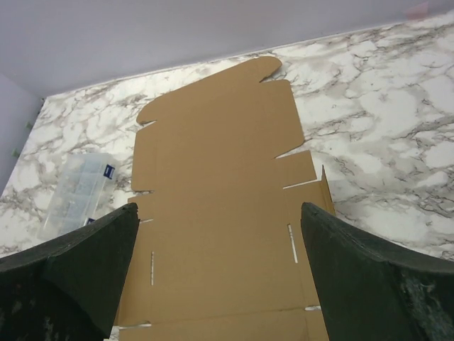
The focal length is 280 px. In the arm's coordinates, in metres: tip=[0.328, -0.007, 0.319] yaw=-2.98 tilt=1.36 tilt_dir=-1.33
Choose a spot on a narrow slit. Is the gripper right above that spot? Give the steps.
Narrow slit: pixel (291, 232)
Where the gripper would land: (304, 275)
Error right in the image ≈ -0.013 m
Error up in the image ≈ 0.065 m
Image right, in the arm's axes = (cos(yaw), sin(yaw)) = (cos(-2.98), sin(-2.98)) = (-0.987, -0.161)
Image up, in the arm's axes = (-sin(yaw), cos(yaw)) = (0.161, -0.987)
Move = error right · image right + error up · image up = -0.013 · (-0.987, -0.161) + 0.065 · (0.161, -0.987) = (0.023, -0.062) m
Target = tip + move = (0.328, -0.007) + (0.023, -0.062) = (0.351, -0.069) m
Length of the move = √(0.023² + (-0.062)²) = 0.066 m
Lined up (within 0.02 m)? 0.066 ≥ 0.02, so no
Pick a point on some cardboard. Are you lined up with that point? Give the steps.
Cardboard: pixel (215, 268)
Where the gripper would land: (304, 275)
Error right in the image ≈ -0.143 m
Error up in the image ≈ 0.020 m
Image right, in the arm's axes = (cos(yaw), sin(yaw)) = (cos(-2.98), sin(-2.98)) = (-0.987, -0.161)
Image up, in the arm's axes = (-sin(yaw), cos(yaw)) = (0.161, -0.987)
Move = error right · image right + error up · image up = -0.143 · (-0.987, -0.161) + 0.020 · (0.161, -0.987) = (0.144, 0.003) m
Target = tip + move = (0.328, -0.007) + (0.144, 0.003) = (0.472, -0.004) m
Length of the move = √(0.144² + 0.003²) = 0.144 m
Lined up (within 0.02 m)? 0.144 ≥ 0.02, so no
